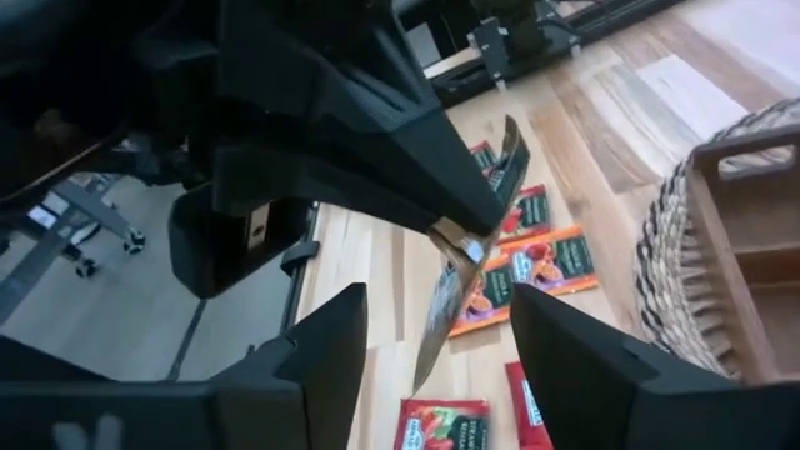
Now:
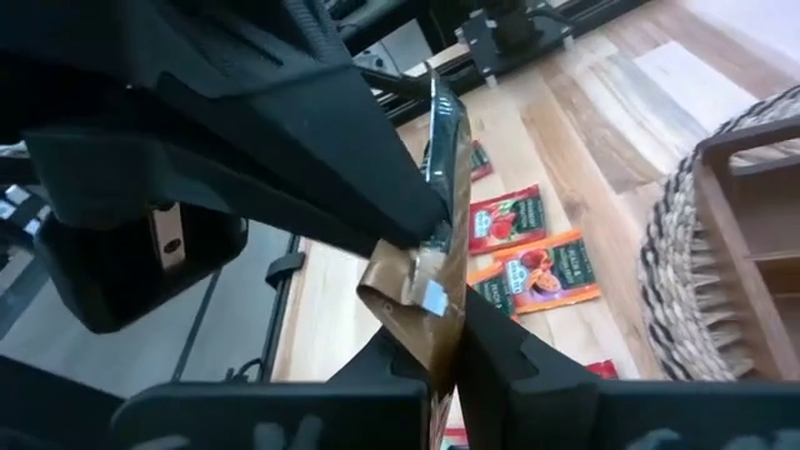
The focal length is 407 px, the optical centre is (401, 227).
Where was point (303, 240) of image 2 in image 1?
[319, 231]
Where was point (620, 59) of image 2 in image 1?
[623, 69]
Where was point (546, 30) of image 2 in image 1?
[555, 39]
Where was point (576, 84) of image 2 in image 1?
[582, 91]
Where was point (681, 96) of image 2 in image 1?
[679, 106]
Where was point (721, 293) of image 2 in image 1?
[706, 284]
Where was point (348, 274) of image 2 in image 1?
[358, 262]
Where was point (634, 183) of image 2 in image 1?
[632, 184]
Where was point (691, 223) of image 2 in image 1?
[683, 221]
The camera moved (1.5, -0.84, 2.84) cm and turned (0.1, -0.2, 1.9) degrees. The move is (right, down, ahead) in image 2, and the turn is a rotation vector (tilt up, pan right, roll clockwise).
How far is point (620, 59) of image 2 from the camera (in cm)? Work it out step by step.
Same point in image 1: (623, 69)
Lens distortion: small
Without the rotation = (623, 69) rotated by (-0.1, 0.2, -1.9) degrees = (619, 62)
Disparity in y = 62 - 59 = 3 px, too small to triangulate
Depth ≈ 45.5 cm
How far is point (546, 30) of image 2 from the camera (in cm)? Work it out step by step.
Same point in image 1: (555, 39)
Lens distortion: small
Without the rotation = (555, 39) rotated by (-0.1, 0.2, -1.9) degrees = (550, 35)
Disparity in y = 35 - 30 = 5 px, too small to triangulate
Depth ≈ 52.5 cm
